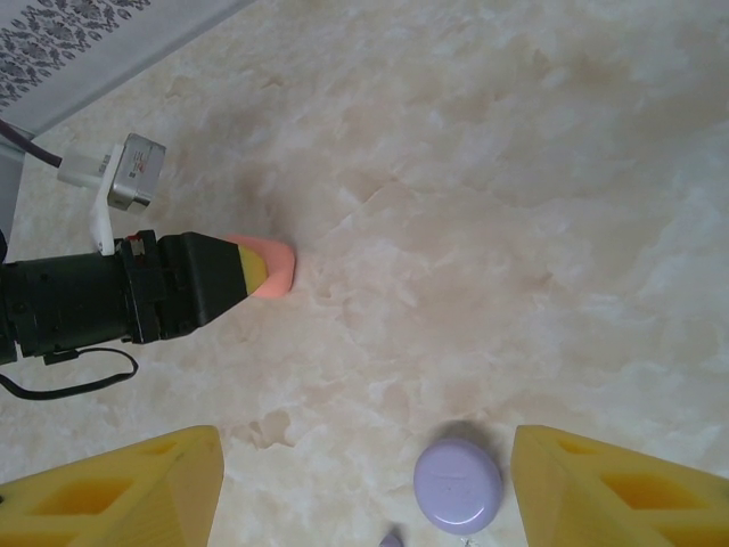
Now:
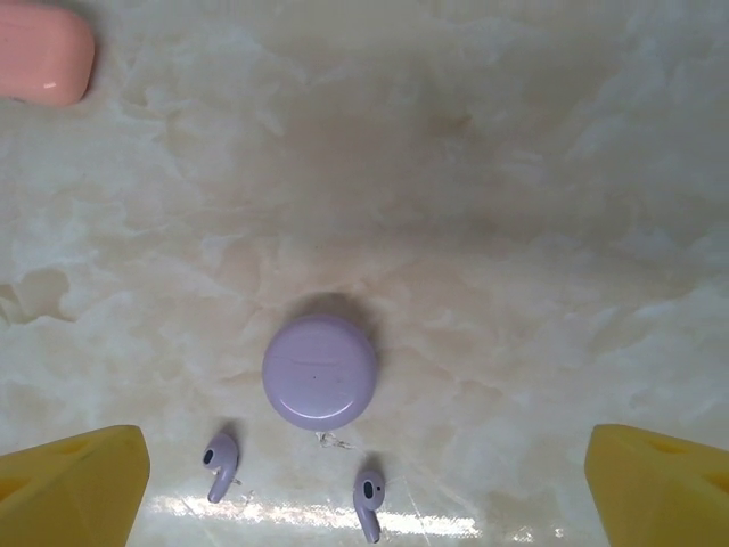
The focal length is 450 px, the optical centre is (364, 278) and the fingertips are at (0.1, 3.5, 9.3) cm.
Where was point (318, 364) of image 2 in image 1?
[452, 478]
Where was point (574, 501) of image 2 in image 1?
out of view
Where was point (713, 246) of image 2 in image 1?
out of view
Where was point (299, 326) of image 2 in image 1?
[437, 447]
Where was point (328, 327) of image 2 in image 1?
[458, 448]
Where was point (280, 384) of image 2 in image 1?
[426, 494]
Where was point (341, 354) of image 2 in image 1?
[468, 470]
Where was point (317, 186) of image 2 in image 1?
[443, 340]
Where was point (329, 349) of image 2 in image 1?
[459, 466]
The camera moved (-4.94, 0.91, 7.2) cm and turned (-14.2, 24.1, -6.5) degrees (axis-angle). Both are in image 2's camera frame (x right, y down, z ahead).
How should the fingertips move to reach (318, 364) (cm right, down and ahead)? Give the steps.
Match in image 1: (452, 478)
Lens distortion: small
Corrected for the turn = (452, 478) rotated by (14.2, -24.1, 6.5) degrees = (244, 354)
Parallax in x = 244 − 318 = -74 px
Pixels from centre = 244 − 364 = -120 px
Depth = (focal length × move right − pixels from centre × move ahead) / parallax = (450 × (-4.94) − (-120) × 7.2) / (-74) = (-2223 − (-864)) / (-74) = -1359 / (-74) = 18.4 cm
Right of the camera = (x − centre x) × depth / focal length = (318 − 364) × 18.4 / 450 = -1.9 cm
Down from the camera = (y − centre y) × depth / focal length = (364 − 278) × 18.4 / 450 = 3.5 cm
Offset = (right, down, depth) − fingertips = (-1.9, 3.5, 18.4) − (0.1, 3.5, 9.3) = (-2.0, 0.0, 9.1) cm
Would the fingertips close on that exact spot? no
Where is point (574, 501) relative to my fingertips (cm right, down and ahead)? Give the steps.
Match in image 1: out of view, so can't triangulate
Depth by eye ≈ 19.1 cm
Right of the camera ≈ 9.0 cm
Down from the camera ≈ 9.6 cm
Offset = (right, down, depth) − fingertips = (9.0, 9.6, 19.1) − (0.1, 3.5, 9.3) = (8.9, 6.1, 9.8) cm
Would the fingertips close on that exact spot? no
